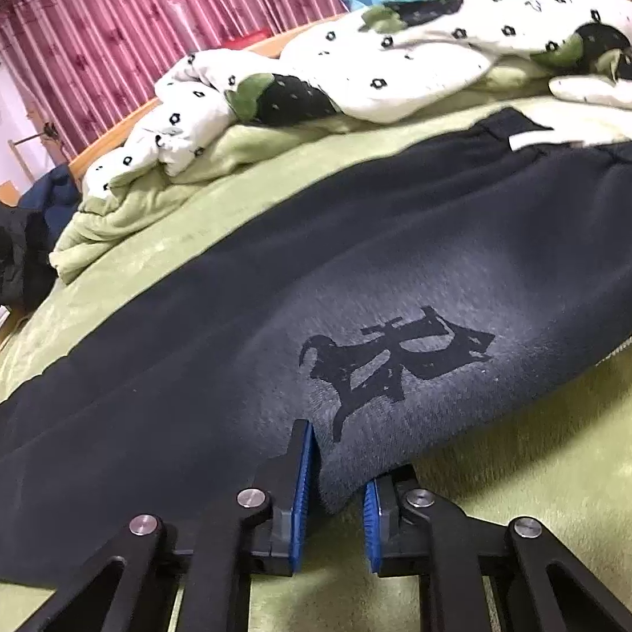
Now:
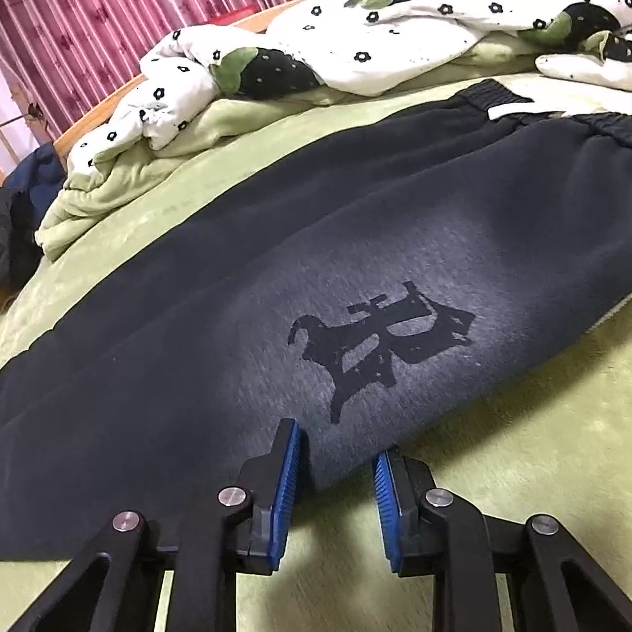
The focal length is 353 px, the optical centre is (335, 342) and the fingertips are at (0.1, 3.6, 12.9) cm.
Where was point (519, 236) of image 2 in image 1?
[542, 261]
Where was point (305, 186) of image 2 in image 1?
[324, 218]
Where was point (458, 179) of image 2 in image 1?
[479, 209]
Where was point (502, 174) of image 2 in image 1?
[524, 204]
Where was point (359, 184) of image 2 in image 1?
[379, 215]
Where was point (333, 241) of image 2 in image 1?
[351, 270]
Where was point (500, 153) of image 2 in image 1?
[522, 184]
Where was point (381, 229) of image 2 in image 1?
[400, 259]
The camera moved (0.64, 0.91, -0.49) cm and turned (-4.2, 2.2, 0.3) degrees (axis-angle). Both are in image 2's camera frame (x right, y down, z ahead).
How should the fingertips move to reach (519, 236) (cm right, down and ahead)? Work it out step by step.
Match in image 1: (542, 261)
Lens distortion: too large to triangulate
Depth ~ 15.0 cm
Right of the camera ~ 9.0 cm
Down from the camera ~ -5.1 cm
Offset = (right, down, depth) - fingertips = (9.0, -5.1, 15.0) - (0.1, 3.6, 12.9) = (8.9, -8.7, 2.1) cm
If I closed now, would that point be between the fingertips? no
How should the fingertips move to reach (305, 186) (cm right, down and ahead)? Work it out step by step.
Match in image 1: (324, 218)
Lens distortion: small
Without the rotation = (324, 218) rotated by (4.2, -2.2, -0.3) degrees = (309, 188)
Shift in x = 309 - 305 = 4 px, too small to triangulate
Depth ~ 29.0 cm
Right of the camera ~ -2.7 cm
Down from the camera ~ -13.7 cm
Offset = (right, down, depth) - fingertips = (-2.7, -13.7, 29.0) - (0.1, 3.6, 12.9) = (-2.8, -17.3, 16.1) cm
If I closed now, would that point be between the fingertips? no
